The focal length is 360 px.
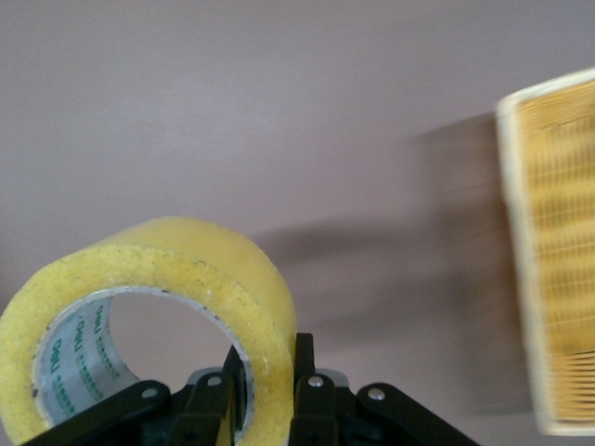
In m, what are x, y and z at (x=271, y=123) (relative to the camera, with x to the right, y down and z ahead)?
(-0.026, -0.093, 0.329)

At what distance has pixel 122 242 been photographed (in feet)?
0.372

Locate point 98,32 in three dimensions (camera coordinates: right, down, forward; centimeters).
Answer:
(-18.6, -17.7, 32.8)

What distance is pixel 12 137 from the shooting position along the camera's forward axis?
347 mm

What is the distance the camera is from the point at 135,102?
0.334m

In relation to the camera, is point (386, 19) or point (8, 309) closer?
point (8, 309)

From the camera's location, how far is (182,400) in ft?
0.373

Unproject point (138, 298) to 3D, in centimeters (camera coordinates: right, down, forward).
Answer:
(-16.1, 7.5, 35.9)

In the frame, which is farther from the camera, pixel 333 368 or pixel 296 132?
pixel 333 368

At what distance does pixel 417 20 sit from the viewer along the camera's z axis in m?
0.309

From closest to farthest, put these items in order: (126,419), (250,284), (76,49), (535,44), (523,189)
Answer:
(126,419), (250,284), (523,189), (535,44), (76,49)

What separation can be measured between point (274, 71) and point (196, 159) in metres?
0.108

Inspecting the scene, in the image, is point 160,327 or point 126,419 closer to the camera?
point 126,419

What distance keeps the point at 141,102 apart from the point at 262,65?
4.66 inches

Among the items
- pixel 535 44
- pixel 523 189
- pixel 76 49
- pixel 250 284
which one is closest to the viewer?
pixel 250 284

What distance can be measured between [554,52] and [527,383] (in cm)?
30.2

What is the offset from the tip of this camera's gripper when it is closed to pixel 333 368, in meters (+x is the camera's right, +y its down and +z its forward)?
(0.044, 0.084, 0.194)

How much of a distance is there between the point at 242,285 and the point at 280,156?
0.230 meters

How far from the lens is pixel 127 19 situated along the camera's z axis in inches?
12.76

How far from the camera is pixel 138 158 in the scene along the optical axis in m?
0.341

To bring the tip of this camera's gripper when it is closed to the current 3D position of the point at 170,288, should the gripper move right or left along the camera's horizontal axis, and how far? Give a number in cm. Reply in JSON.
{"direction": "left", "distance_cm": 3.1}

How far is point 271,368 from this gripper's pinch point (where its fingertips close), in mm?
41

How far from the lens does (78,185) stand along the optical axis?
0.349m

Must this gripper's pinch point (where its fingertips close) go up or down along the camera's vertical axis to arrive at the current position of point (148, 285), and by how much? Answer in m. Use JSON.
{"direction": "up", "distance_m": 0.040}

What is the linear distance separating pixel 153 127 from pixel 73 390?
0.844 feet

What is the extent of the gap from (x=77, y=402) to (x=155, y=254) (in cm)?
7.6

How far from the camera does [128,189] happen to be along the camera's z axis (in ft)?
1.136
